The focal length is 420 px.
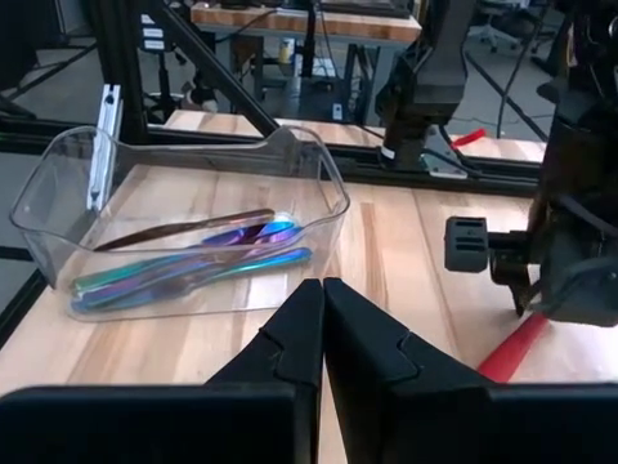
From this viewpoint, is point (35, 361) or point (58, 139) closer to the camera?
point (35, 361)

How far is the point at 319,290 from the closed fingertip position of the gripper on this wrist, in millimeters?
15

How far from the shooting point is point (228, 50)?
1456 mm

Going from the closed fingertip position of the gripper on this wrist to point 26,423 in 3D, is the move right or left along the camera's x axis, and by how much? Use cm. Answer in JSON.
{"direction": "left", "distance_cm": 2.9}

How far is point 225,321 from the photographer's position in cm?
36.3

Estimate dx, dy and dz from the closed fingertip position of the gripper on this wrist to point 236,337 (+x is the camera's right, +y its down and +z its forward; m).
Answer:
(-0.067, 0.070, 0.241)

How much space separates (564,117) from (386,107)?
0.903 feet

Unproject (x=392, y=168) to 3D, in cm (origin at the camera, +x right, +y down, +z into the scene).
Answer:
(11.0, -8.5, 56.3)

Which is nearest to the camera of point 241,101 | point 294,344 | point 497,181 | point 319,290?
point 294,344

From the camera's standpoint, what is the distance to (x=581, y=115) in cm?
26.6

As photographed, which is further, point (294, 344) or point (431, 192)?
point (431, 192)

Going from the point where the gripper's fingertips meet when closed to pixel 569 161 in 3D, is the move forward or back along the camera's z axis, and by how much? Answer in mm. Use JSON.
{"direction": "forward", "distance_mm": 170}

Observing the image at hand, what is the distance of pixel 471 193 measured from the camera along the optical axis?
1.854 feet

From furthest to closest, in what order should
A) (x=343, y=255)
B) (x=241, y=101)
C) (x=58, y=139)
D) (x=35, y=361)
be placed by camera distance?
1. (x=241, y=101)
2. (x=343, y=255)
3. (x=58, y=139)
4. (x=35, y=361)

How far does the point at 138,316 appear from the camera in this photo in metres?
0.355

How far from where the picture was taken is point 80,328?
34.2 centimetres

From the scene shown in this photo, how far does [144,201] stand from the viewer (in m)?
0.489

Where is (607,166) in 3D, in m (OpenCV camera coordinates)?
(0.185, -0.041, 0.267)

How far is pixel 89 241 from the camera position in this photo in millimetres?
426

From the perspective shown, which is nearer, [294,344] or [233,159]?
[294,344]

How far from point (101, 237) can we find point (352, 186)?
0.309 meters

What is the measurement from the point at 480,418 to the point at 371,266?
0.406m

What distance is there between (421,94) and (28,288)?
45.1cm

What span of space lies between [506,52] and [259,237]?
4.577 metres

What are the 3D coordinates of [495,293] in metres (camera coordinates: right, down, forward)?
(0.183, 0.060, 0.421)

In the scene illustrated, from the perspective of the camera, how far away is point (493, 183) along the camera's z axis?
22.18 inches

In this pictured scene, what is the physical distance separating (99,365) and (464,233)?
298 mm
